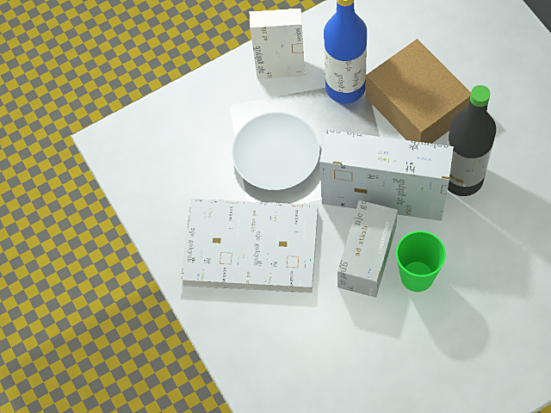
Question: depth from camera for the book at 250,245
Give it in meters.
Answer: 1.97 meters

Question: How far would I have to move to get from the bottle at 471,144 to the cup at 419,259 in a straight line (meters)?
Answer: 0.24 meters

Question: What's the distance between the spot at 423,61 and the bowl at 275,151 (meters)?
Answer: 0.31 meters

Question: dist the spot at 374,83 to the book at 250,245 (meters)?
Answer: 0.37 meters

Question: Depth of the spot at 423,61 from the viewer (meters)?
Answer: 2.04 meters

Question: Estimate the distance from the camera to the bottle at 471,144. Give it in meters.
Answer: 1.84 meters

Question: Say the depth of the cup at 419,259. Give it in meters.
Answer: 1.95 meters

